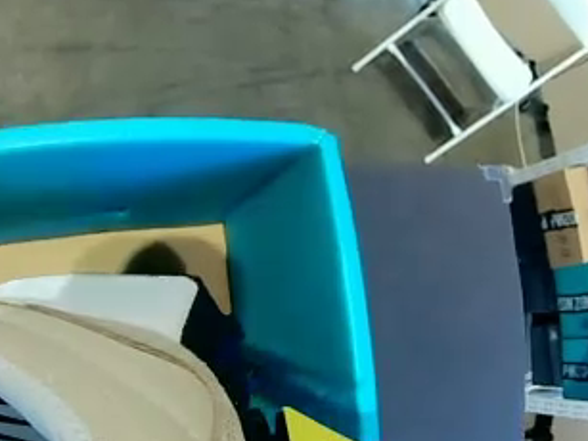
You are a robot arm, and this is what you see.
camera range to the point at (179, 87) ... 111.8 centimetres.
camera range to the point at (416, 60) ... 160.0 centimetres.
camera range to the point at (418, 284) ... 32.7 centimetres.
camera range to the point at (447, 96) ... 162.5 centimetres.
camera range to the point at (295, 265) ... 16.7 centimetres.
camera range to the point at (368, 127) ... 138.0 centimetres.
